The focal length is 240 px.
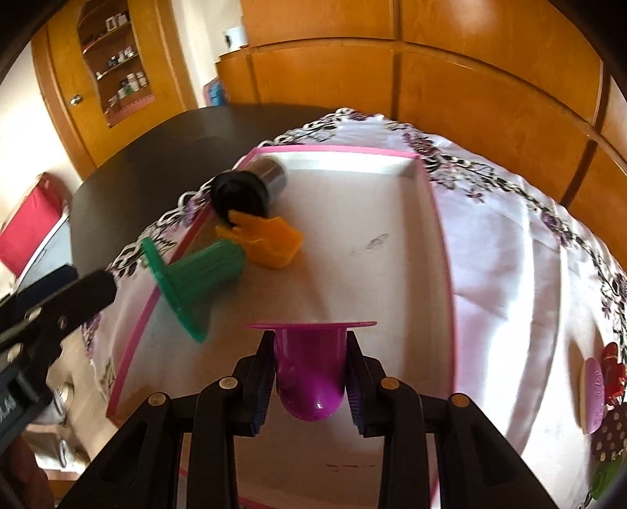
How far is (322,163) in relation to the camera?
250 millimetres

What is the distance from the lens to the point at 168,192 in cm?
28.8

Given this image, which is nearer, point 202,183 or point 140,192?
point 202,183

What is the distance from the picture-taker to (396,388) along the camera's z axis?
72 millimetres

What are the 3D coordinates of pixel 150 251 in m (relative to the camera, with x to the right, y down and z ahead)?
(-0.094, -0.013, 0.121)

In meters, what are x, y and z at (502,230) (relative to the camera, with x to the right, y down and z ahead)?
(0.202, -0.045, 0.189)

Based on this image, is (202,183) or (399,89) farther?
(399,89)

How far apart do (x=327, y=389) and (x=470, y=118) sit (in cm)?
46.1

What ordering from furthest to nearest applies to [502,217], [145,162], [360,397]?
[145,162] → [502,217] → [360,397]

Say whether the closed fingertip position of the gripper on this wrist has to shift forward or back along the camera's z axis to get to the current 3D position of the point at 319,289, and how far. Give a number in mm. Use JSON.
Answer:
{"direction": "forward", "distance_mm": 38}

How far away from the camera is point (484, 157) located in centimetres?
31.5

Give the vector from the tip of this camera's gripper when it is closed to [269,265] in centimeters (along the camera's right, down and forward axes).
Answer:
(-2.9, -4.2, 4.4)

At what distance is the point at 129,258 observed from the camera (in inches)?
8.50

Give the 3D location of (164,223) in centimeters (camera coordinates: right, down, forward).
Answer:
(-16.8, -5.8, 24.2)

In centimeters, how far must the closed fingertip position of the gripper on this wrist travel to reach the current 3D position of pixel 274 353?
3.4

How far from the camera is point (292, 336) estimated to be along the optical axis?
91 millimetres

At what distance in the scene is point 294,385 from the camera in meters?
0.089

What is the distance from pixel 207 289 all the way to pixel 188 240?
0.186 feet

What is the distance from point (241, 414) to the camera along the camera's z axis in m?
0.065

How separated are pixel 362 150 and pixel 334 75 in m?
0.315

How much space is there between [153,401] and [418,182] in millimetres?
257

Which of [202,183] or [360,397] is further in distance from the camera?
[202,183]

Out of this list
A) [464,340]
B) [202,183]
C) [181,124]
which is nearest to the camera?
[464,340]

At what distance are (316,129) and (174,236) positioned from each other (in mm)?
269

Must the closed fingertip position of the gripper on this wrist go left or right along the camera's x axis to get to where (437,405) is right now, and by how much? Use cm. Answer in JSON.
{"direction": "right", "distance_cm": 4.4}

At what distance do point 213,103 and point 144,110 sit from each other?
41.72 inches

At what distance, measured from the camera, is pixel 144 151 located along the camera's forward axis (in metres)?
0.448
